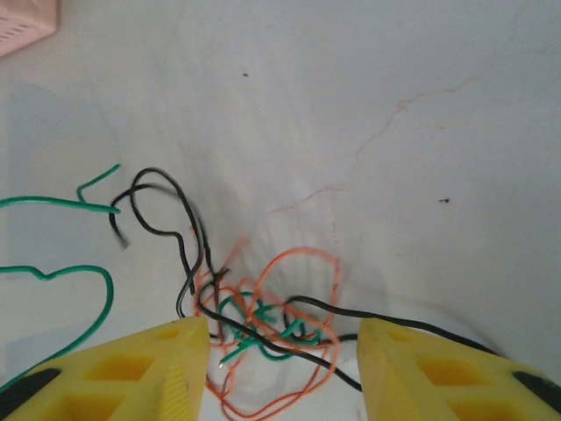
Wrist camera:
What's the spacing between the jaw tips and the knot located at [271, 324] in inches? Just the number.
3.7
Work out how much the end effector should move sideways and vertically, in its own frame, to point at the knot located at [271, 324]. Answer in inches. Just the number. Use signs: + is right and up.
[-0.2, -2.6]
